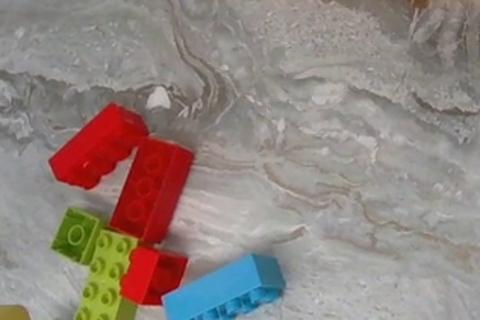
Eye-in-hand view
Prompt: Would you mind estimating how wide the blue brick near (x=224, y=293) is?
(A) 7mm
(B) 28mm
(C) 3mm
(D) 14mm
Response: B

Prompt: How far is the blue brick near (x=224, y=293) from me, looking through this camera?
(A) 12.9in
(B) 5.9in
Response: A

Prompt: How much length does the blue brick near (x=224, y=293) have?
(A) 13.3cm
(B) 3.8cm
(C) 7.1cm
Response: C

